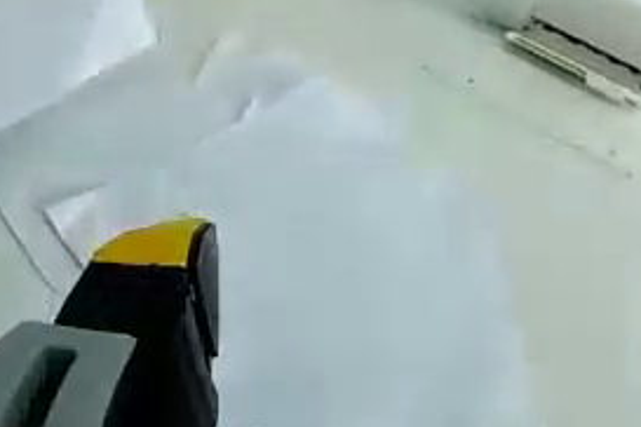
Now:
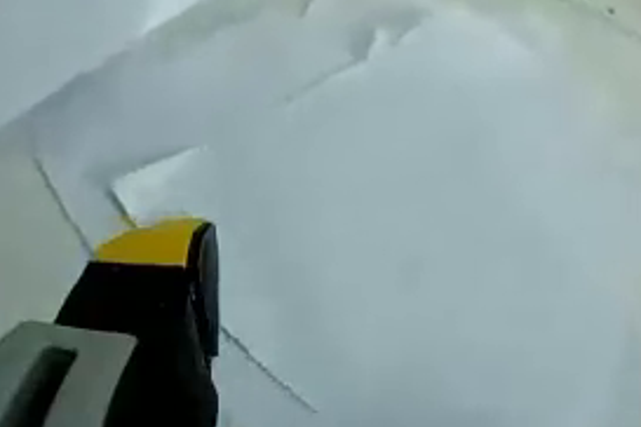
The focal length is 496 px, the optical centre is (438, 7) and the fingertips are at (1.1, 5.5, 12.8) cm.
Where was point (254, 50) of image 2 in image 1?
[154, 105]
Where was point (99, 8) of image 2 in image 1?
[30, 67]
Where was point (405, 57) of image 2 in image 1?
[276, 120]
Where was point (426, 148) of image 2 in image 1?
[287, 197]
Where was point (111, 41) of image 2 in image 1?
[41, 95]
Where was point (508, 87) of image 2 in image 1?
[362, 150]
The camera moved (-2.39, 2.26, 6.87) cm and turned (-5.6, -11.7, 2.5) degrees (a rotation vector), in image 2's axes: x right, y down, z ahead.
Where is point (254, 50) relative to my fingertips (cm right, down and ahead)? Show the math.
In image 1: (154, 105)
Lens distortion: too large to triangulate
Depth: about 29.6 cm
Right of the camera: about -11.6 cm
Down from the camera: about 2.7 cm
From the fingertips = (right, down, depth) - fingertips = (-11.6, 2.7, 29.6) - (1.1, 5.5, 12.8) = (-12.7, -2.8, 16.8) cm
Between the fingers? no
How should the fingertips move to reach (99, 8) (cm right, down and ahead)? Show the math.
In image 1: (30, 67)
Lens distortion: too large to triangulate
Depth: about 18.3 cm
Right of the camera: about -15.1 cm
Down from the camera: about 0.0 cm
From the fingertips = (right, down, depth) - fingertips = (-15.1, 0.0, 18.3) - (1.1, 5.5, 12.8) = (-16.2, -5.5, 5.5) cm
Between the fingers? no
